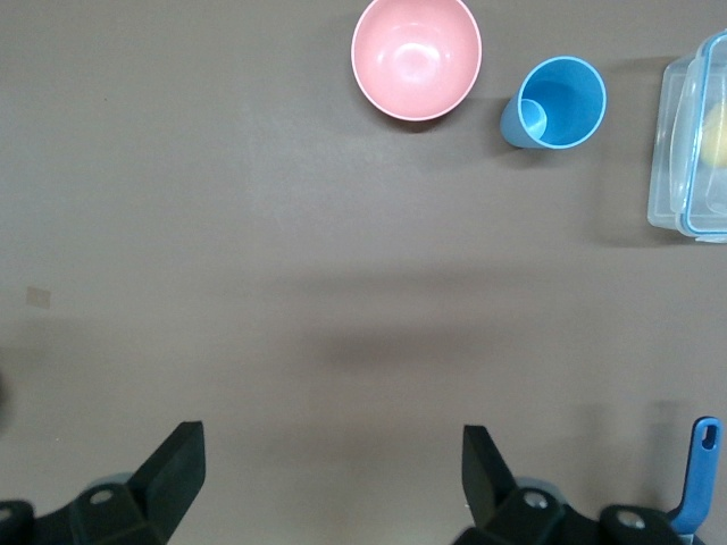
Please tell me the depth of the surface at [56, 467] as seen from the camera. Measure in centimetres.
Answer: 58.5 centimetres.
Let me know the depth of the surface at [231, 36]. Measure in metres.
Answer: 0.498 metres.
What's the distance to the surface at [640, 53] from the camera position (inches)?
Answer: 19.6 inches.
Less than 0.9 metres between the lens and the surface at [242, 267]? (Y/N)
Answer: Y.
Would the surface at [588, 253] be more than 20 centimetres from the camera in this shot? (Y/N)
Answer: Y.
